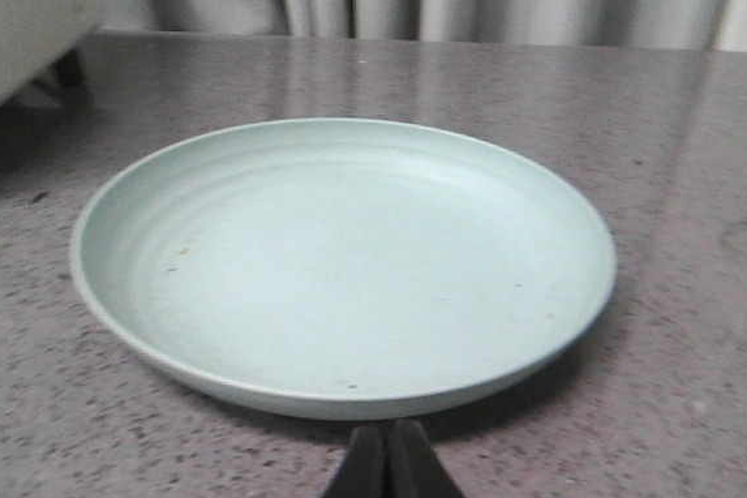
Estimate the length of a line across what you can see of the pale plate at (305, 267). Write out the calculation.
Actual size ~ 19.0 cm
Edge pixels: (73, 269), (614, 269)
Size in pixels = 614 - 73 = 541 px
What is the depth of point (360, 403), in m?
0.179
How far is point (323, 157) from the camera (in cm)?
33.9
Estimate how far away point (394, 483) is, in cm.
9.1
